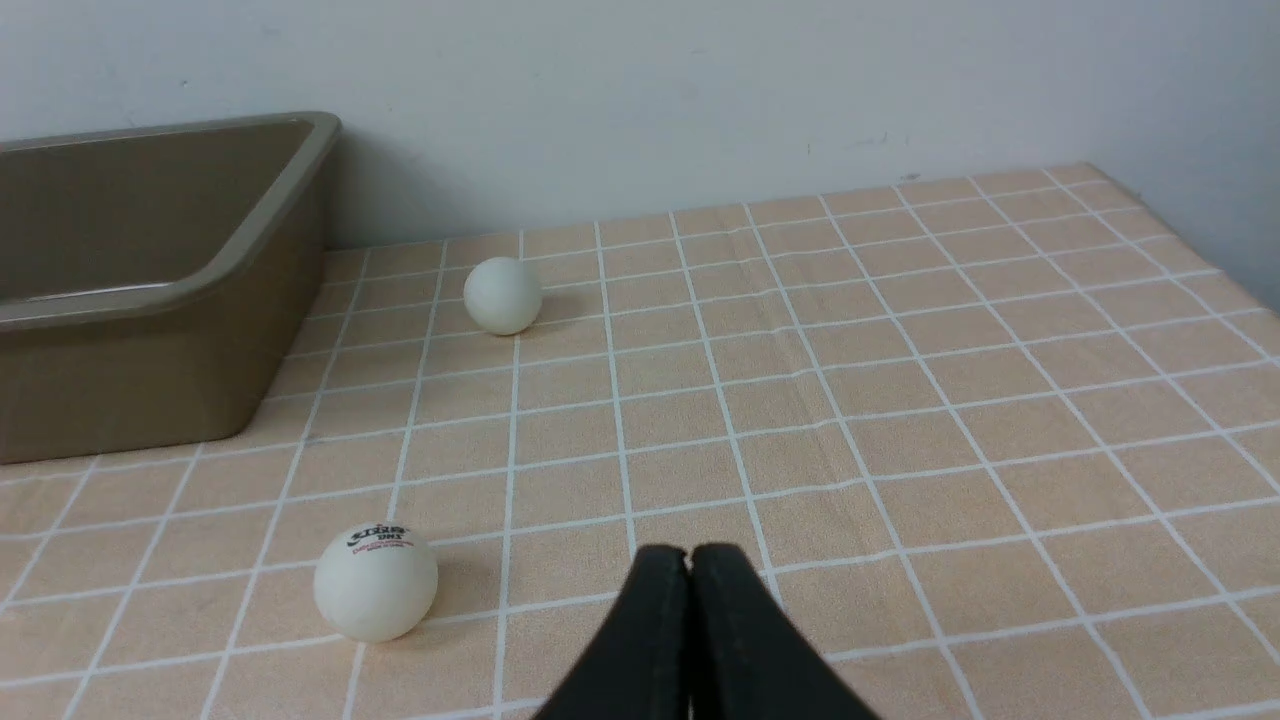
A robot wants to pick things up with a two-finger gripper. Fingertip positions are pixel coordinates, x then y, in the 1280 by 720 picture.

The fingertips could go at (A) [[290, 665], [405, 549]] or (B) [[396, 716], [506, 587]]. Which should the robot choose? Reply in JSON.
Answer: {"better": "A", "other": "misses"}

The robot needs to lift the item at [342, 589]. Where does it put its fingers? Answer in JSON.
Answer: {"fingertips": [[293, 681], [459, 540]]}

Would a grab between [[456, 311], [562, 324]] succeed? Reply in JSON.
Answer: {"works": true}

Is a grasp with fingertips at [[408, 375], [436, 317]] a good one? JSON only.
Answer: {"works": false, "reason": "misses"}

